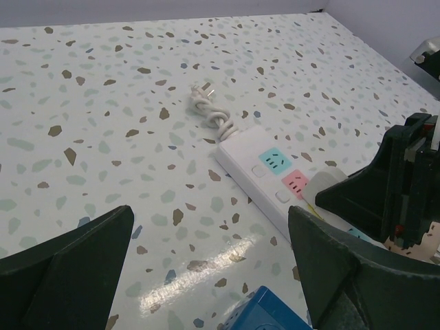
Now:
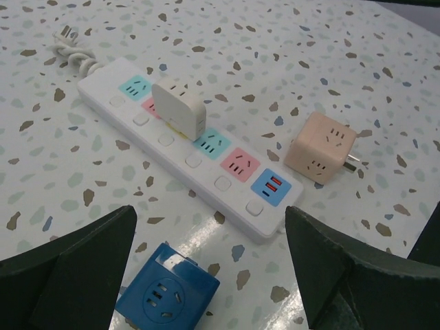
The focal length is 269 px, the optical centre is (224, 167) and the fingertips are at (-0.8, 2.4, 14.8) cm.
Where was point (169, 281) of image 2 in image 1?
[271, 327]
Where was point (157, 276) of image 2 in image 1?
[259, 320]
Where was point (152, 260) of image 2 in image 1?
[254, 302]
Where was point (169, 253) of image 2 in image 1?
[270, 296]
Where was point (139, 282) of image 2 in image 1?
[243, 325]
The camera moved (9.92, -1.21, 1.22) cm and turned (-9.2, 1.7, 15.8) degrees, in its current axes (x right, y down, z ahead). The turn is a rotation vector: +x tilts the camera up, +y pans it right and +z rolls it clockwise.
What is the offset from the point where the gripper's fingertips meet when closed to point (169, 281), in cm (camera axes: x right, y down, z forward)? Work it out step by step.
In image 1: (271, 327)
Lens distortion: small
With the camera's turn undone = (271, 327) rotated by (9.2, -1.7, -15.8) degrees = (293, 257)
Shift in x = 293 - 169 = 124 px
Pixels from centre = 293 - 224 = 69 px
Depth = (focal length · move right - pixels from centre · move ahead) / shift = (269 · 9.92 - 69 · 1.22) / 124 = (2668.48 - 84.18) / 124 = 2584.3 / 124 = 20.8 cm
Right of the camera = (x - centre x) · depth / focal length = (169 - 224) · 20.8 / 269 = -4.3 cm
Down from the camera = (y - centre y) · depth / focal length = (281 - 167) · 20.8 / 269 = 8.8 cm
Offset = (right, down, depth) - fingertips = (-4.3, 8.8, 20.8) - (-0.8, 2.4, 14.8) = (-3.5, 6.4, 6.0) cm
Is that point where the fingertips would close? no
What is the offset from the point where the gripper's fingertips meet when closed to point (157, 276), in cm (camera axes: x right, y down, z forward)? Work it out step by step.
In image 1: (259, 320)
Lens distortion: small
With the camera's turn undone = (259, 320) rotated by (9.2, -1.7, -15.8) degrees = (281, 254)
Shift in x = 281 - 157 = 124 px
Pixels from centre = 281 - 224 = 57 px
Depth = (focal length · move right - pixels from centre · move ahead) / shift = (269 · 9.92 - 57 · 1.22) / 124 = (2668.48 - 69.54) / 124 = 2598.94 / 124 = 21.0 cm
Right of the camera = (x - centre x) · depth / focal length = (157 - 224) · 21.0 / 269 = -5.2 cm
Down from the camera = (y - centre y) · depth / focal length = (276 - 167) · 21.0 / 269 = 8.5 cm
Offset = (right, down, depth) - fingertips = (-5.2, 8.5, 21.0) - (-0.8, 2.4, 14.8) = (-4.4, 6.1, 6.2) cm
Is that point where the fingertips would close? no
